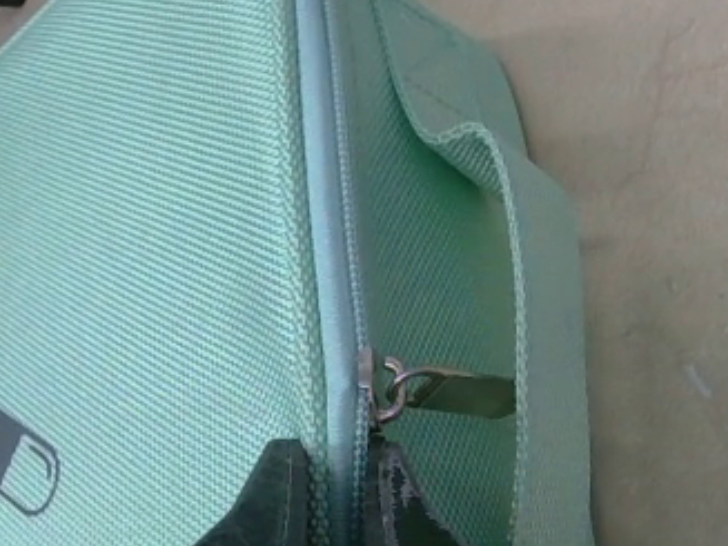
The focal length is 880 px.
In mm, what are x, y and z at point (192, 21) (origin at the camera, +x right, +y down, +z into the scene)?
(-34, -50, 180)

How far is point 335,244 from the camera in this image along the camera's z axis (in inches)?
5.60

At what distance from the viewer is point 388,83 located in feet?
0.553

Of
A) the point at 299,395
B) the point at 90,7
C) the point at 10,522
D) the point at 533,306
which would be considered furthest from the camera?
the point at 90,7

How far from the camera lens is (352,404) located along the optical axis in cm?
13.0

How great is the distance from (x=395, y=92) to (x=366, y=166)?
0.021 metres

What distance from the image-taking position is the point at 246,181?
0.157m

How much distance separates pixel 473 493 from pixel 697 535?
0.062 metres

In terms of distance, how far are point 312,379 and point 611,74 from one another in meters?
0.133

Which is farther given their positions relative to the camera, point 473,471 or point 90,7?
point 90,7

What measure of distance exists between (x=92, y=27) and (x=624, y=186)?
0.130m

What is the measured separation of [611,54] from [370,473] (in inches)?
5.78

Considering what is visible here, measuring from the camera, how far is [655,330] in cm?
19.9

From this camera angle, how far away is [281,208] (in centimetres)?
14.9

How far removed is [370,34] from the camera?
0.171m

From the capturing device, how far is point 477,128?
0.165 meters

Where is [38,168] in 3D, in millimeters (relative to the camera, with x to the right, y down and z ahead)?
(-76, -24, 206)

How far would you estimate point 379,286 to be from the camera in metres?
0.146

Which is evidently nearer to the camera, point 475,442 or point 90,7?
point 475,442

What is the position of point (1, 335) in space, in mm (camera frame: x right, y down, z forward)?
(-84, 15, 201)

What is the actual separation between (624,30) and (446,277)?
10.4 centimetres

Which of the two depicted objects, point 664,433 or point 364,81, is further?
point 664,433

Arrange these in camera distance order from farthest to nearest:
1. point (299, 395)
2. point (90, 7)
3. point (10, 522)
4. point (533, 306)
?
point (90, 7) → point (10, 522) → point (533, 306) → point (299, 395)
